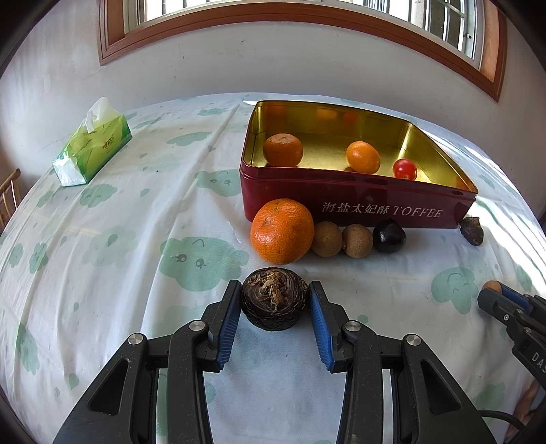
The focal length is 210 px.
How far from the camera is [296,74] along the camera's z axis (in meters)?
0.486

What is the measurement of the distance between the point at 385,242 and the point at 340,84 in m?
0.580

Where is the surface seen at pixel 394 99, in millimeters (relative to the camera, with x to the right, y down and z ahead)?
(386, -418, 490)

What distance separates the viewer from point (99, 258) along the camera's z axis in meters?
0.135

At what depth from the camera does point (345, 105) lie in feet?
1.303

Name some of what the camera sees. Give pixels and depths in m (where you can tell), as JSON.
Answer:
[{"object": "tin", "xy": [355, 202], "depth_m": 0.144}, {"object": "water chestnut", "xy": [274, 298]}, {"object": "worktop", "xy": [137, 239], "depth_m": 0.150}, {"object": "orange", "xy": [282, 231], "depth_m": 0.119}]

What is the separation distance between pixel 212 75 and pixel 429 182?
24.90 inches

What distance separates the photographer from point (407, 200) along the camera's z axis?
0.140 meters

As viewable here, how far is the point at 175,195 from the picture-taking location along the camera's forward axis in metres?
0.184

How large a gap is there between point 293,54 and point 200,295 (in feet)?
2.083

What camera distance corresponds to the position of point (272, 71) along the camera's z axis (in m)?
0.483

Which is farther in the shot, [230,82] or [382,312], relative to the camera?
[230,82]

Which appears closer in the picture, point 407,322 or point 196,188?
point 407,322

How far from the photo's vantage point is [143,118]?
1.216 feet

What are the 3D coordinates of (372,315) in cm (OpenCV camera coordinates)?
(6.3, 5.4, 11.5)

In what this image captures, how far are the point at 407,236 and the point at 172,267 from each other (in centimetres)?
19.3

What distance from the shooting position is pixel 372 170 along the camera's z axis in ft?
0.670

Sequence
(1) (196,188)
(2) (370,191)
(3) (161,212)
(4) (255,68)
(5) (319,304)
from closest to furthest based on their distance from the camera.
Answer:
(5) (319,304)
(2) (370,191)
(3) (161,212)
(1) (196,188)
(4) (255,68)
